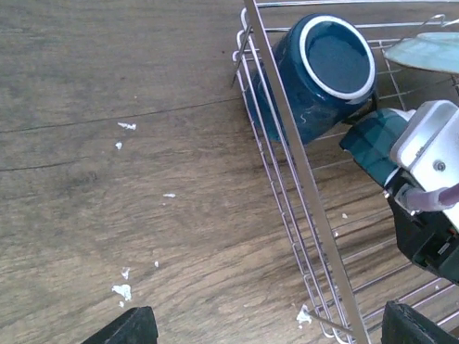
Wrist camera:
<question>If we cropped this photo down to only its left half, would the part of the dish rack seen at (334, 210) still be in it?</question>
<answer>No.</answer>
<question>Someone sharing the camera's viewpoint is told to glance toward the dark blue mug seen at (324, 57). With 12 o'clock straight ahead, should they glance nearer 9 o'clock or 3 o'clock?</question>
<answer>3 o'clock.</answer>
